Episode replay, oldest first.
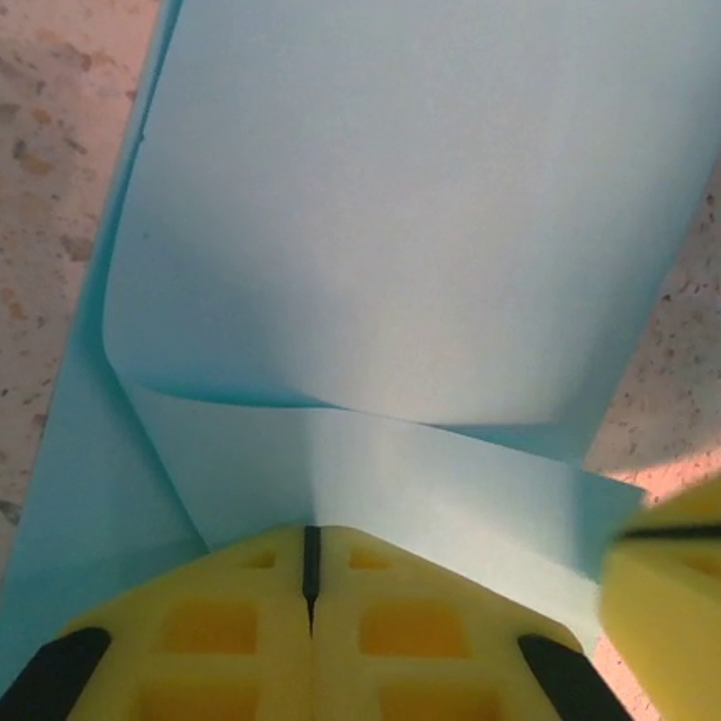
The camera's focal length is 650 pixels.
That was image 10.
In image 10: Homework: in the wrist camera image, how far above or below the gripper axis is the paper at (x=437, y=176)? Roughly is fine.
Up: 5 centimetres.
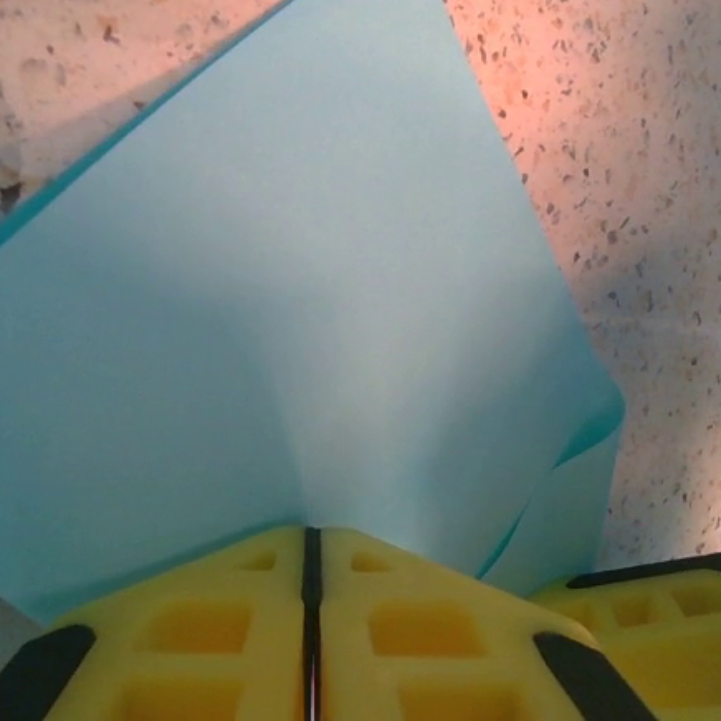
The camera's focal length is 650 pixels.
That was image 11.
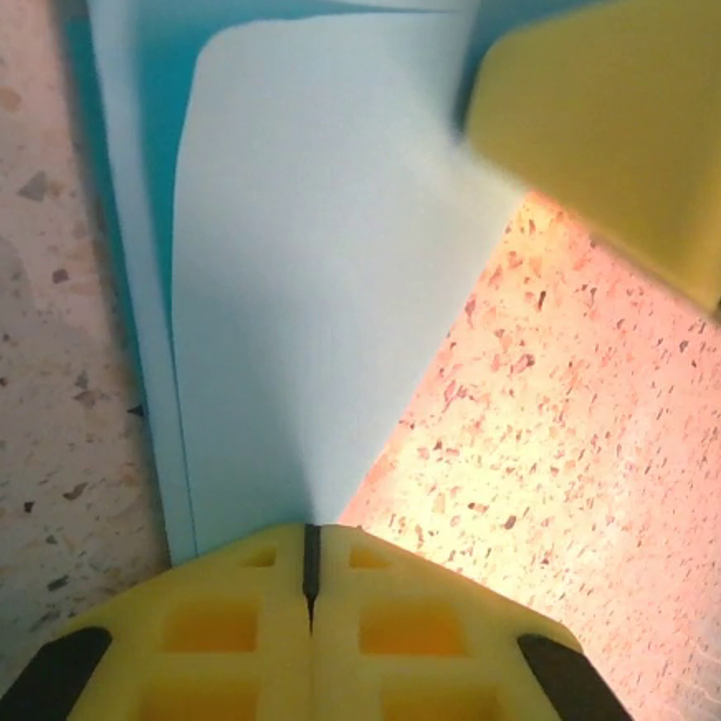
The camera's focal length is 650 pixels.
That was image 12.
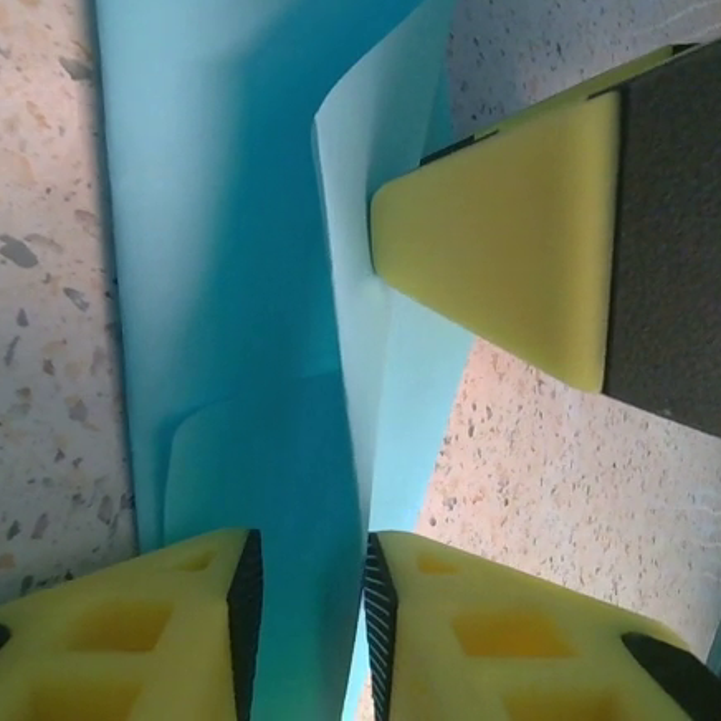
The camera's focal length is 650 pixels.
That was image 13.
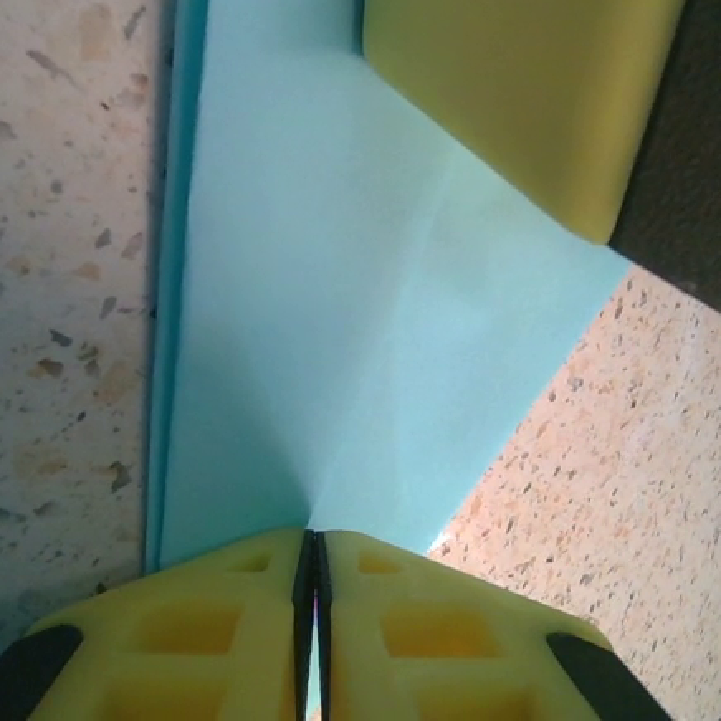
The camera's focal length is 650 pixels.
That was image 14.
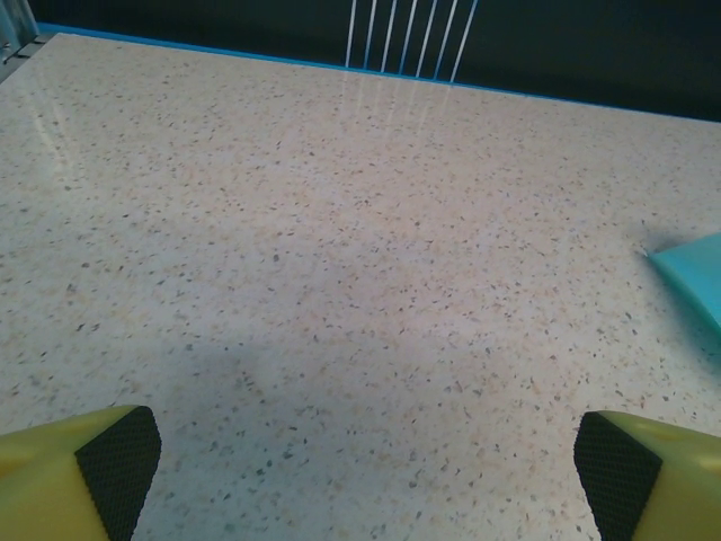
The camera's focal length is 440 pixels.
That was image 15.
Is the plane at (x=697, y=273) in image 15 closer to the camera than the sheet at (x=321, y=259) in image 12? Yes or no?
No.
